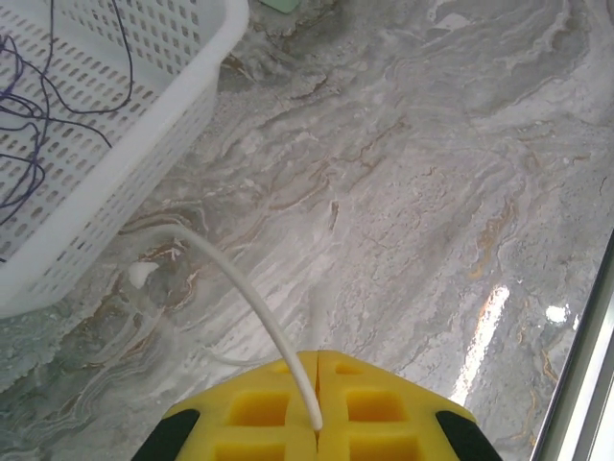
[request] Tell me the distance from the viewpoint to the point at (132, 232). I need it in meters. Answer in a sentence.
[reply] From the lens, the point at (132, 232) is about 0.282m away.
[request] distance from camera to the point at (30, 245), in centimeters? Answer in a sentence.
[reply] The point at (30, 245) appears at a camera distance of 16.8cm.
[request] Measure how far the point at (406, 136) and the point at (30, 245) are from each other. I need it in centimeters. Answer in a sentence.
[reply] The 3D distance between the point at (406, 136) and the point at (30, 245) comes to 27.1cm.
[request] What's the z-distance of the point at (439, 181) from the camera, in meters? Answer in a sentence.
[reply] Seen from the camera, the point at (439, 181) lies at a depth of 0.306m.
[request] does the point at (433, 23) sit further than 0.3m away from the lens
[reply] yep
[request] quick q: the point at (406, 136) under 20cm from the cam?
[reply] nope
